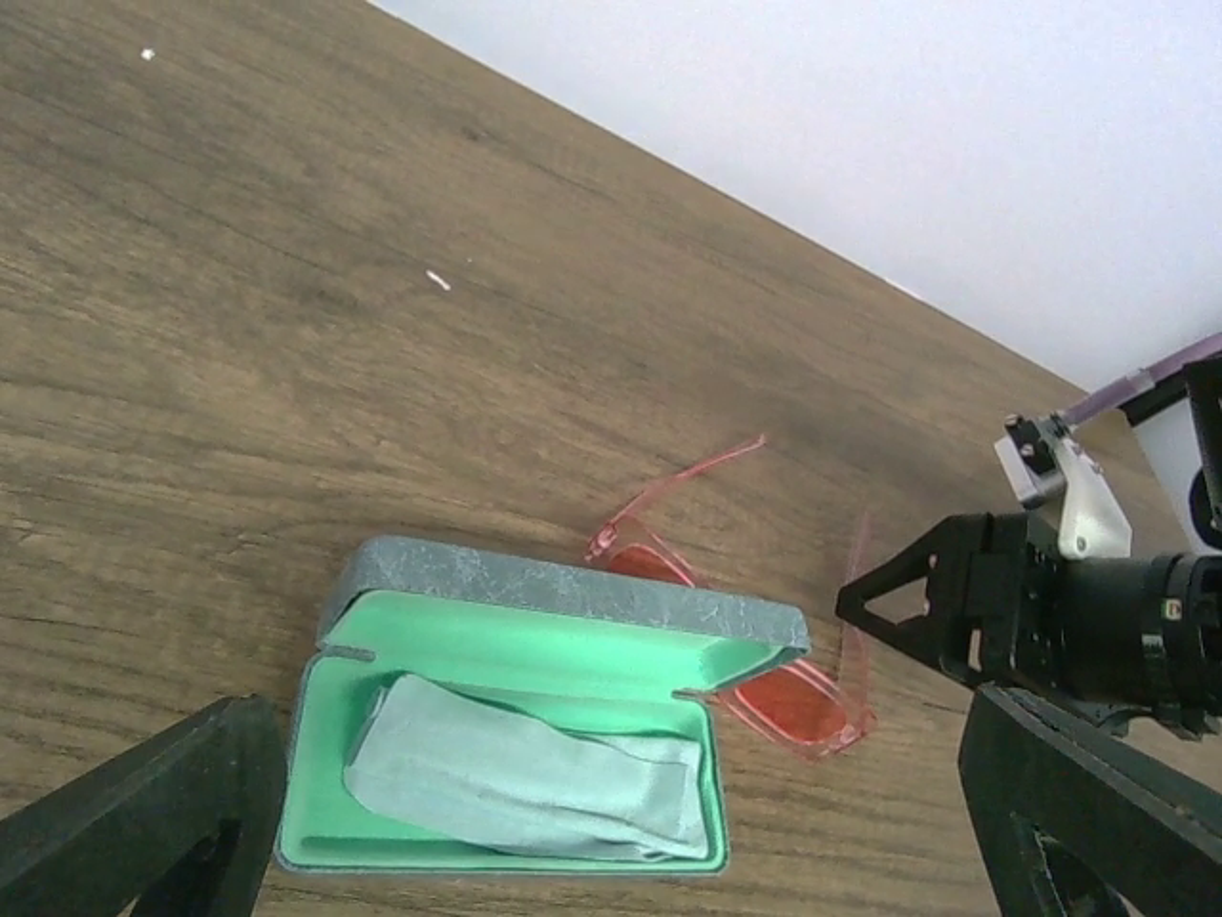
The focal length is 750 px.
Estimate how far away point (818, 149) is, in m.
0.606
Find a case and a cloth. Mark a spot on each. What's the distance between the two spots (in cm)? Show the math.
Case: at (592, 650), depth ≈ 27.4 cm
Cloth: at (472, 772), depth ≈ 25.7 cm
Offset across the image ≈ 5.6 cm
Depth offset = 27.4 - 25.7 = 1.7 cm
Straight-line distance = √(offset across the image² + depth offset²) = √(5.6² + 1.7²) = 5.9 cm
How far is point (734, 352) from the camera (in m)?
0.494
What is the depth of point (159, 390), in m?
0.284
